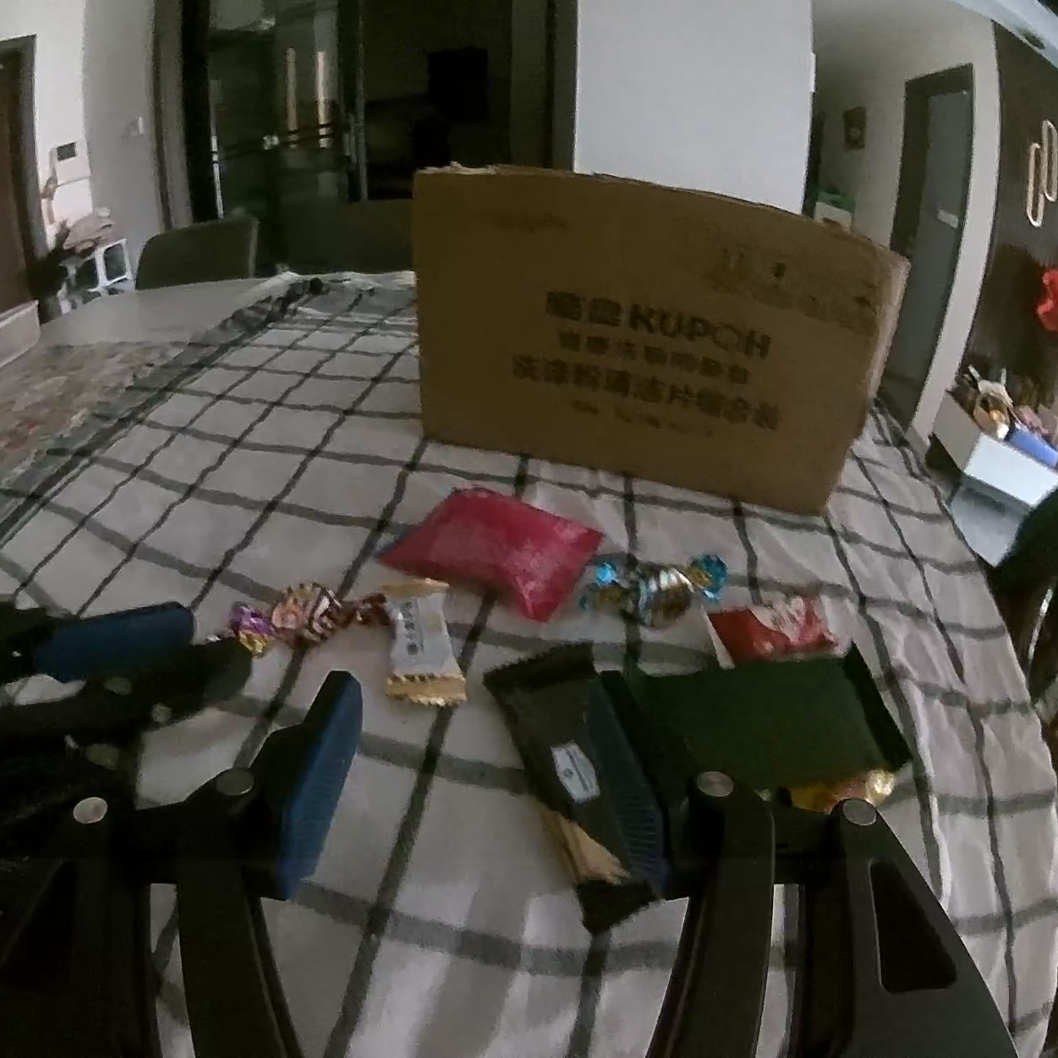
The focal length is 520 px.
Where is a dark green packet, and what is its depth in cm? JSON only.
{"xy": [763, 720], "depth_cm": 13.6}
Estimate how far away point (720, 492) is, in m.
0.25
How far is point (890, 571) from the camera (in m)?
0.21
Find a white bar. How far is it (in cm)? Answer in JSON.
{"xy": [420, 644], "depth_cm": 17.5}
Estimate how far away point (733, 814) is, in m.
0.06
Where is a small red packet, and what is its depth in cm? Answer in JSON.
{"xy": [771, 627], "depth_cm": 16.6}
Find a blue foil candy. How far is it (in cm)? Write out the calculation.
Location: (653, 589)
Edges: (654, 563), (655, 628)
Span in the image = sqrt((655 - 654)^2 + (628 - 563)^2) = 65 px
True span: about 2.5 cm
Distance = focal length * true span / span in the image = 520 * 2.5 / 65 = 20.0 cm
